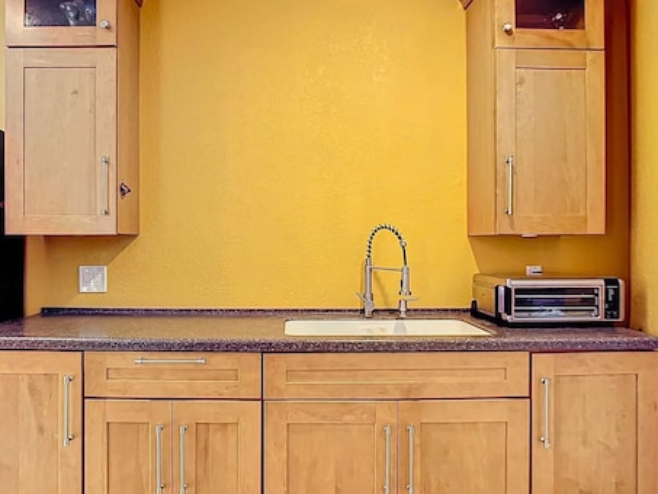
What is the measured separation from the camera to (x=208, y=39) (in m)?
2.57

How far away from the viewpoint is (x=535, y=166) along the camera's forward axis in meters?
2.34

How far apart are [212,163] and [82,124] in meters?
0.57

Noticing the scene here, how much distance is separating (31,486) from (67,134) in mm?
1263

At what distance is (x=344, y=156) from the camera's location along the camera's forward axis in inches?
103

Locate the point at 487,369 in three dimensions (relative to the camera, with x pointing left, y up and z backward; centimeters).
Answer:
(-53, -41, -203)

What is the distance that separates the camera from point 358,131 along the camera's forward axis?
263cm

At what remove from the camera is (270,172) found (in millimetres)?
2601

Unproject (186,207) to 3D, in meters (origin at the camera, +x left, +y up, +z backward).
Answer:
(0.63, 0.18, -2.58)

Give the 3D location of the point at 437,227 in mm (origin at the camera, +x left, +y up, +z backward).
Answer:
(-477, 88, -2658)

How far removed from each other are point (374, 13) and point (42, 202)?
5.27ft

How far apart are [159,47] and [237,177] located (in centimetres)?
67

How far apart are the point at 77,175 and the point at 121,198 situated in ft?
0.60

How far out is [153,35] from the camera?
255 centimetres

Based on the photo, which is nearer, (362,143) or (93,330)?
(93,330)

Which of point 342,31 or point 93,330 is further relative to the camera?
point 342,31

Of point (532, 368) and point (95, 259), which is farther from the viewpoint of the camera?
point (95, 259)

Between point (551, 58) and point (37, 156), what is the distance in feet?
6.64

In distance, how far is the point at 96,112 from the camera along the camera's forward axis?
7.32 feet

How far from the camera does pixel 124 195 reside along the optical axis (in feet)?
7.68

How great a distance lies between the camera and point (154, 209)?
2.57 metres
